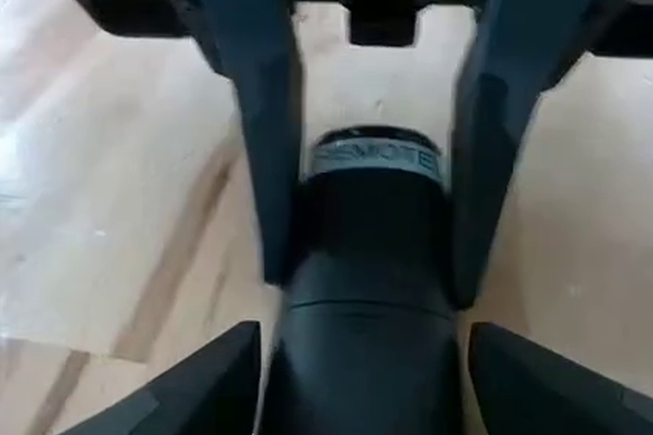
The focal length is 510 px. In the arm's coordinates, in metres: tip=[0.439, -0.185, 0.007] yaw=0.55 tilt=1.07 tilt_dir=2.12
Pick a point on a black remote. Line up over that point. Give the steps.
Black remote: at (364, 331)
Spot straight below the gripper: (364, 345)
Offset right in the image ≈ -0.001 m
Offset up in the image ≈ -0.004 m
Image right, in the arm's axes = (cos(yaw), sin(yaw)) = (cos(0.55), sin(0.55)) = (0.853, 0.523)
Image up, in the arm's axes = (-sin(yaw), cos(yaw)) = (-0.523, 0.853)
Move = offset right × image right + offset up × image up = -0.001 × (0.853, 0.523) + (-0.004) × (-0.523, 0.853) = (0.001, -0.004) m
New position = tip + move = (0.439, -0.185) + (0.001, -0.004) = (0.440, -0.189) m
Distance to move = √(0.001² + (-0.004)²) = 0.004 m
Lined up already (within 0.02 m)? 0.004 < 0.02, so yes
